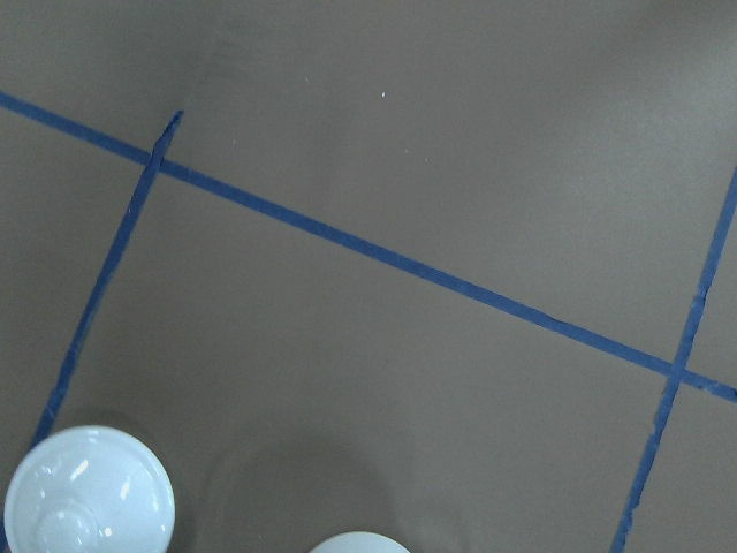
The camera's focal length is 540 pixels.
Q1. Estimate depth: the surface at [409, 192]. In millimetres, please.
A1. It's about 379 mm away.

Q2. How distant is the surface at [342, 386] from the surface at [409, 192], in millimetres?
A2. Estimated: 143 mm.

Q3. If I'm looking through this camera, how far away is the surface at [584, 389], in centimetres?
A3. Around 37.9 cm.

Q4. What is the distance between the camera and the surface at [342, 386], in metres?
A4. It's about 0.369 m away.

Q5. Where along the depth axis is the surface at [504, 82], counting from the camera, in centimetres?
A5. 38.8 cm, roughly.

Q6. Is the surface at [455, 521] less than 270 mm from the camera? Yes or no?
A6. No.

